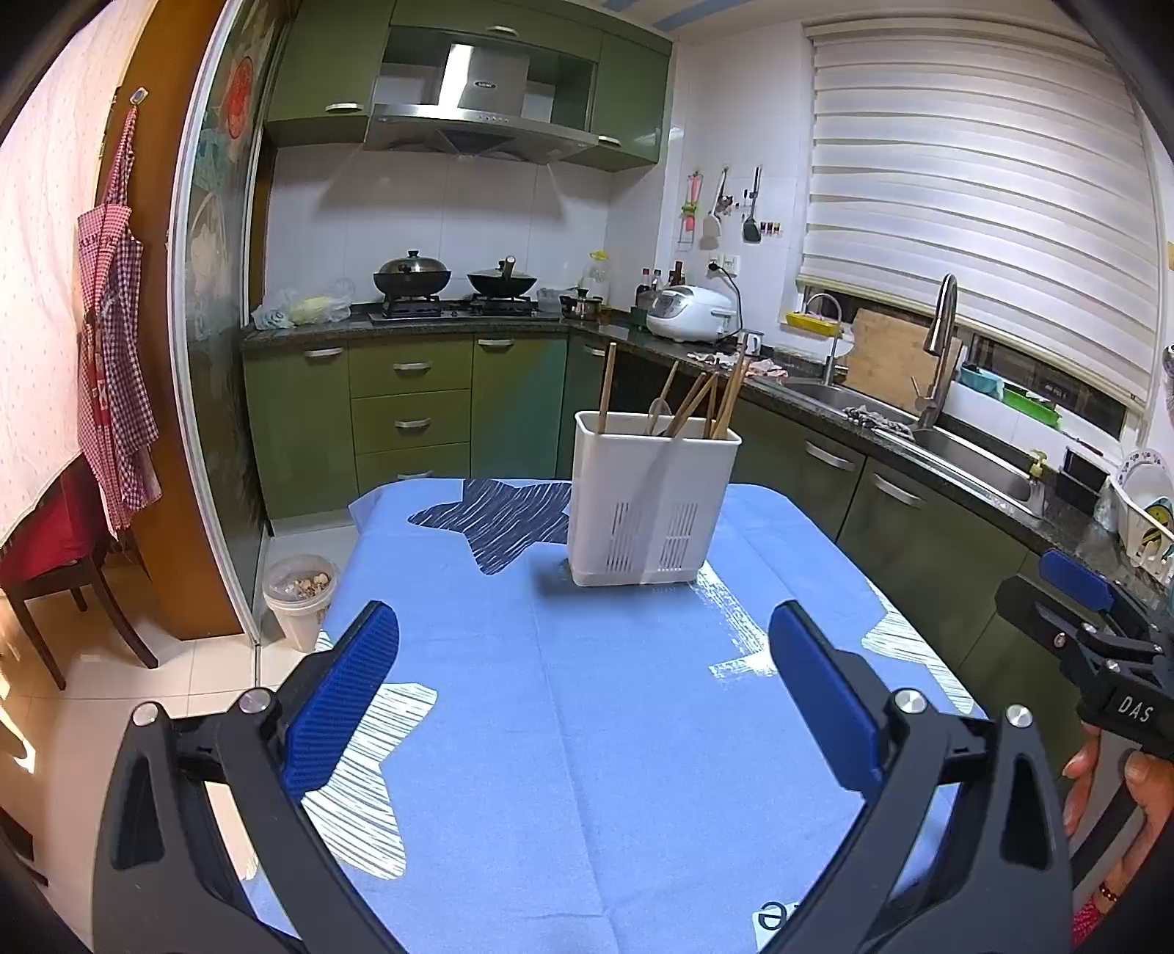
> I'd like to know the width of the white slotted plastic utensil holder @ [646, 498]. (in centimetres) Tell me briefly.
14.0 cm wide.
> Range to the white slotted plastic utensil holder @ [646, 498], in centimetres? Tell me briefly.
About 39.3 cm from the camera.
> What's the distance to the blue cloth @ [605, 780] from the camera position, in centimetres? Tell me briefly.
About 24.7 cm from the camera.
